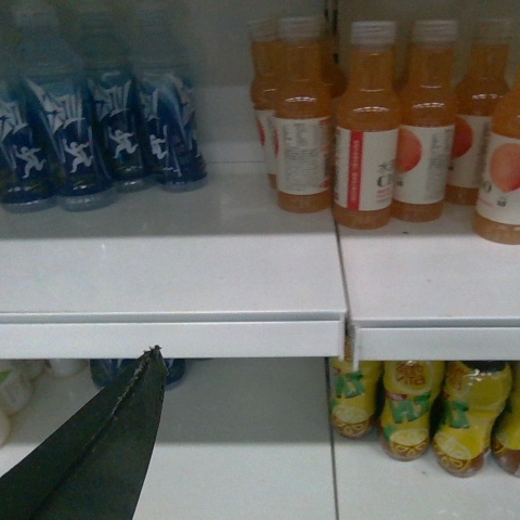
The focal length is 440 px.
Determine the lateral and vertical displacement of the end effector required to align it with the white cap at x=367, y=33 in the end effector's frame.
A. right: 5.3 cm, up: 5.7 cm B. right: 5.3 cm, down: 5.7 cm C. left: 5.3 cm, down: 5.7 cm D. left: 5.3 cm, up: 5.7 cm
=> A. right: 5.3 cm, up: 5.7 cm
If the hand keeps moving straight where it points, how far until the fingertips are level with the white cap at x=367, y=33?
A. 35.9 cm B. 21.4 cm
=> A. 35.9 cm
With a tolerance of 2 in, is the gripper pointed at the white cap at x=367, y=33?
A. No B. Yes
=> A. No
